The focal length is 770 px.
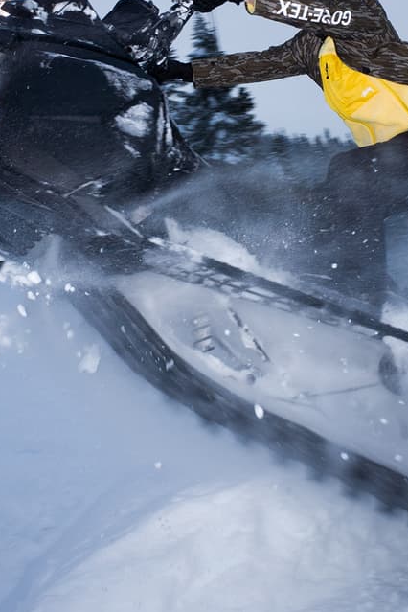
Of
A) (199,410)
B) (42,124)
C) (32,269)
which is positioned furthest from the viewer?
(199,410)

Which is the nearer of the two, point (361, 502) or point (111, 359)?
point (361, 502)

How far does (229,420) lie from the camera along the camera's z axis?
3.21 meters

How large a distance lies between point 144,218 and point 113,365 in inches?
53.0

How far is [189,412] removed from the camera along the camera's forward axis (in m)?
3.62

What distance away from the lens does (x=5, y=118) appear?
235 cm

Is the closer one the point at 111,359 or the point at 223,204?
the point at 223,204

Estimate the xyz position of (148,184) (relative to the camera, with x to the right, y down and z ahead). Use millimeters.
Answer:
(-195, -430, 2687)

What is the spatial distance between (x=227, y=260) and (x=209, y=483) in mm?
888

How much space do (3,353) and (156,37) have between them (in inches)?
116

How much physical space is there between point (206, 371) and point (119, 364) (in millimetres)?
932

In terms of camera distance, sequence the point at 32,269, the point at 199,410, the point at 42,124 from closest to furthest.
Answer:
the point at 42,124
the point at 32,269
the point at 199,410

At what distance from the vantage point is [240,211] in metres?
2.93

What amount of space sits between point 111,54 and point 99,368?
6.21ft

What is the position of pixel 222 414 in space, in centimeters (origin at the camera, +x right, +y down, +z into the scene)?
(8, 44, 321)

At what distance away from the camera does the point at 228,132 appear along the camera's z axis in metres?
10.4

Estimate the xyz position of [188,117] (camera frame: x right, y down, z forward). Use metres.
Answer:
(-0.22, -2.59, 10.38)

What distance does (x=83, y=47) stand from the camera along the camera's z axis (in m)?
2.42

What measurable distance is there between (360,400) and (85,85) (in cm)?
152

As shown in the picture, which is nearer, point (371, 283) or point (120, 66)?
point (120, 66)

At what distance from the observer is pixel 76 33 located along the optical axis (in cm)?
243

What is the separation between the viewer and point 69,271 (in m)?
2.91

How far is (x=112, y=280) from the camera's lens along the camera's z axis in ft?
9.80
